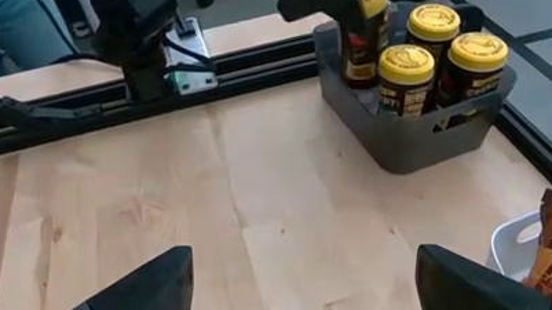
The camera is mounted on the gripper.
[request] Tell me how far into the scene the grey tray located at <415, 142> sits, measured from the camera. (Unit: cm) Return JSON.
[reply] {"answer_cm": 42.7}
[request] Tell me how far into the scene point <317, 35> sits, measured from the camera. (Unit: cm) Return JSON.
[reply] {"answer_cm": 51.3}
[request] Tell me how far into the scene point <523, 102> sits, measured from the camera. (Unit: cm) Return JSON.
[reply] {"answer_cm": 182.8}
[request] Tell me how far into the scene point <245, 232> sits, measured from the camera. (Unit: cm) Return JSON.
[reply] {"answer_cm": 42.5}
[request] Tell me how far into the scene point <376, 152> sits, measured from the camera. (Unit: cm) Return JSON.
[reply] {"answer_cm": 46.5}
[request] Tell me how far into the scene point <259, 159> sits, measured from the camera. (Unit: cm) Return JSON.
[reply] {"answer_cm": 49.7}
